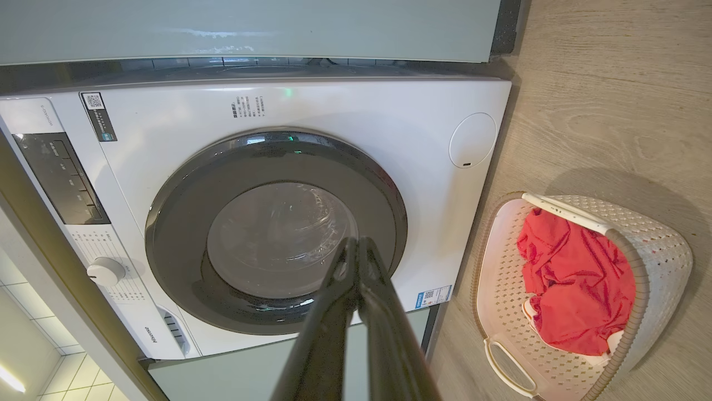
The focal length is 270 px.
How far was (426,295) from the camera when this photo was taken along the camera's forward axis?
0.767 m

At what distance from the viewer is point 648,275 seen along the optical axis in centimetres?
24.7

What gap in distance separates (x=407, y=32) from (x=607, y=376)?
1.718ft

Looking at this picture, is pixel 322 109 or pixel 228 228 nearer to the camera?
pixel 322 109

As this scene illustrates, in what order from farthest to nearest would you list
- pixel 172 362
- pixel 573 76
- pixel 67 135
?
1. pixel 172 362
2. pixel 573 76
3. pixel 67 135

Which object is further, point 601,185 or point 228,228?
point 228,228

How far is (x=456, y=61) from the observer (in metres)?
0.485

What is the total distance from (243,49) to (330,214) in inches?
12.85

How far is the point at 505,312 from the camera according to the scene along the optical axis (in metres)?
0.508

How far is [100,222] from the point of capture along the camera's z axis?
0.447 m

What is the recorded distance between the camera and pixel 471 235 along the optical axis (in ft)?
2.350

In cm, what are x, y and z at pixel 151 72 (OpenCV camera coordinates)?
(-32.2, -20.0, 42.4)

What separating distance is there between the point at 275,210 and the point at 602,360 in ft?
1.905

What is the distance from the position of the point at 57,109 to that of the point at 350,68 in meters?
0.436

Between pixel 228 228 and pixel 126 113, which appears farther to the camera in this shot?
pixel 228 228

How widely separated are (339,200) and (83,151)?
403 mm

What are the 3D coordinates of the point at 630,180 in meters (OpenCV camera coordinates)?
(0.393, -0.026, 0.374)

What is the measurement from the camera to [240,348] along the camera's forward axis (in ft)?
2.203

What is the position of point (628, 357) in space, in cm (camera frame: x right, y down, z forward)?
(28.6, 16.5, 26.8)

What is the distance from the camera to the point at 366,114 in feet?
1.552

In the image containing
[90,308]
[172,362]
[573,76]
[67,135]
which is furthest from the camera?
[172,362]

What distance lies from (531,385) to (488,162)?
41.5 centimetres

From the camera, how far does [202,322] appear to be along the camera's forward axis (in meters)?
0.597
